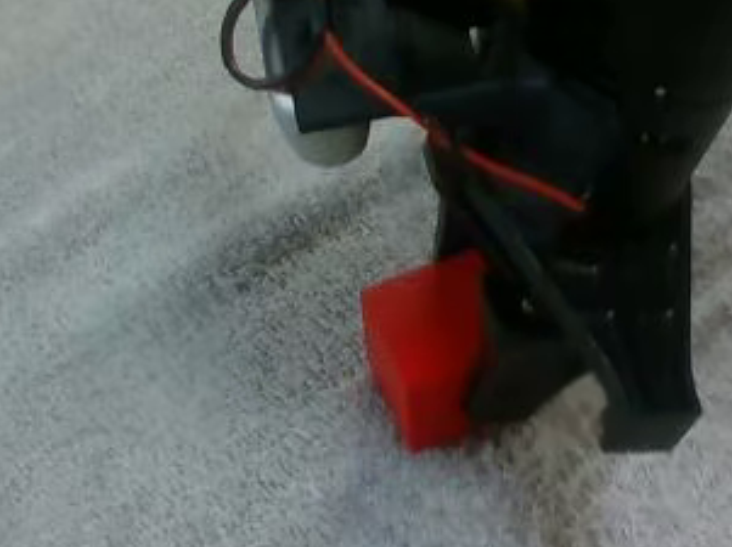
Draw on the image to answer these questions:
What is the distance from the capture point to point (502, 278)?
384mm

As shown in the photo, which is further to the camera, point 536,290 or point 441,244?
point 441,244

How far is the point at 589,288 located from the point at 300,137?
7.9cm

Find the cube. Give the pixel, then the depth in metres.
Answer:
(431, 356), 0.420 metres

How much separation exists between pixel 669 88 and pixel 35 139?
282mm

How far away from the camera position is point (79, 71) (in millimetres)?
563

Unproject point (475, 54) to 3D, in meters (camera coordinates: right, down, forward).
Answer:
(0.025, -0.050, 0.338)

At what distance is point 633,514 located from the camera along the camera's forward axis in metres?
0.426

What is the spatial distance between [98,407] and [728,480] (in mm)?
192

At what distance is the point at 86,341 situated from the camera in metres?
0.476

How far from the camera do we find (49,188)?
52.2 cm

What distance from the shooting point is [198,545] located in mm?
427

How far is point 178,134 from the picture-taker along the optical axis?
0.537 metres

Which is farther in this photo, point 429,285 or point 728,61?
point 429,285

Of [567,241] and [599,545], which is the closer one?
[567,241]

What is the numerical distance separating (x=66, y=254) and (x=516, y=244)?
0.655 feet

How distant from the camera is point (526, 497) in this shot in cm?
43.1

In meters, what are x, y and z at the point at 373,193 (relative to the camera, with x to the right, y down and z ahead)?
(0.003, -0.028, 0.513)
